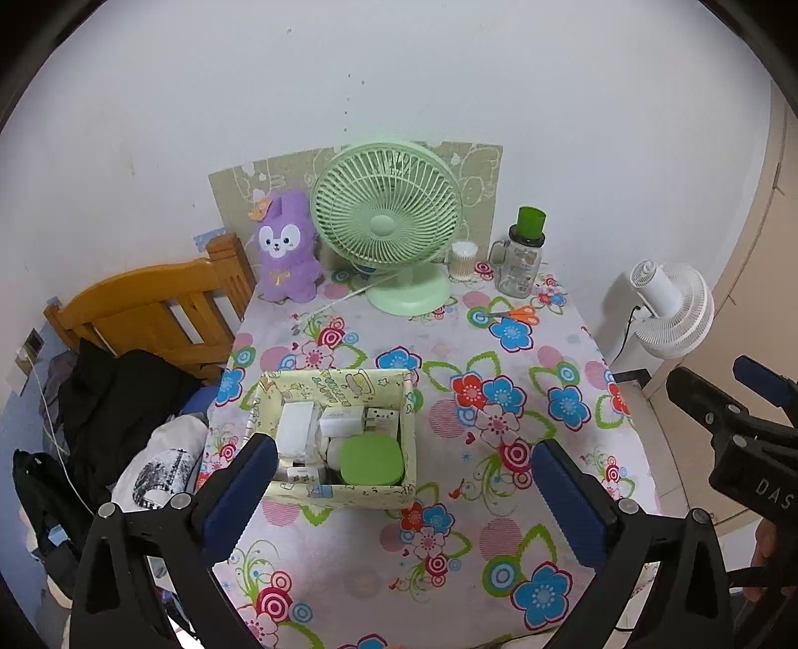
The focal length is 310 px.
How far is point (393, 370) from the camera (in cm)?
37.5
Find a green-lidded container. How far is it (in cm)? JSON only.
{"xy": [372, 460], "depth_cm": 33.8}
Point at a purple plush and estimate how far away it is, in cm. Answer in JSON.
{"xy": [287, 250], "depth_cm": 53.5}
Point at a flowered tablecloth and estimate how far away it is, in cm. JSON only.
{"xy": [499, 390], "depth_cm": 46.4}
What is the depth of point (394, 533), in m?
0.332
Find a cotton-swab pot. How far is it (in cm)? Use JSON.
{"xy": [463, 260], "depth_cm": 60.4}
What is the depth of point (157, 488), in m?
0.430
